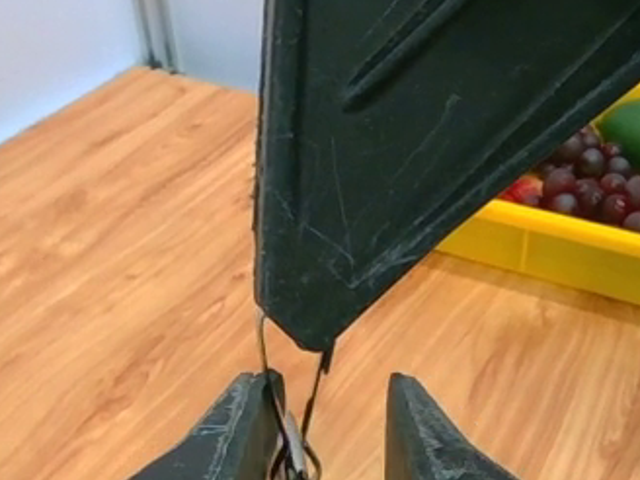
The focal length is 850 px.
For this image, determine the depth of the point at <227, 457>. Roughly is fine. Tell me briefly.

About 10 centimeters.

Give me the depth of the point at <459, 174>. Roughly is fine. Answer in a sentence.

The point at <459, 174> sits about 12 centimeters away.

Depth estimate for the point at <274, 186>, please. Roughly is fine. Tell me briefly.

Looks like 12 centimeters.

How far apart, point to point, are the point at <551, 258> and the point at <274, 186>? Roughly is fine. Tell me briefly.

About 51 centimeters, straight-line.

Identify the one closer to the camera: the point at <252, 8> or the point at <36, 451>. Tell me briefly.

the point at <36, 451>

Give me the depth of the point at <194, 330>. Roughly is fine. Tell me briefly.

Depth: 59 centimeters.

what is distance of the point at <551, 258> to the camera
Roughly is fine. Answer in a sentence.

It's roughly 59 centimeters from the lens.

